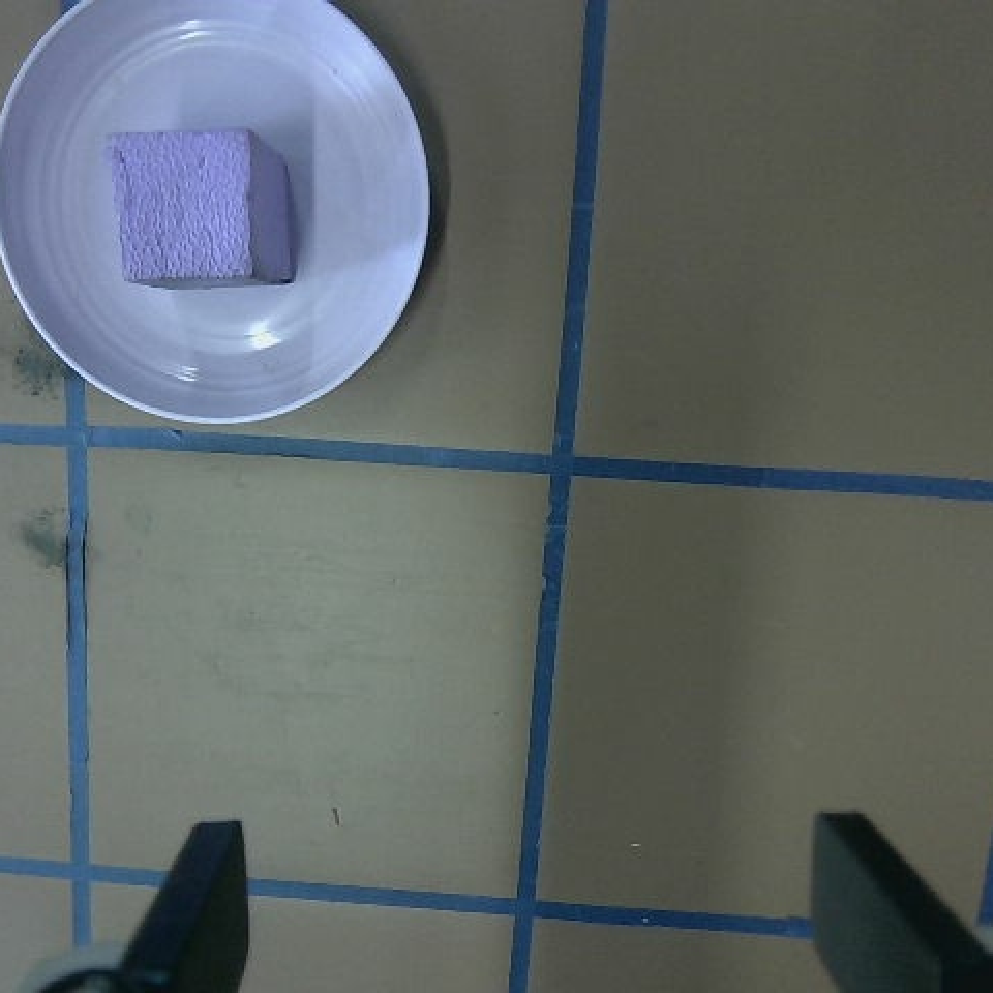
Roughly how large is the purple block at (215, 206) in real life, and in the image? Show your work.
Real size ≈ 7.7 cm
Edge pixels: (119, 212), (289, 203)
Size in the image = √((289 − 119)² + (212 − 203)²) = 170 px
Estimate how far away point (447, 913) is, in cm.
51.1
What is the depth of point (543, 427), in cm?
46.3
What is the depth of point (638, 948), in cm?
50.9
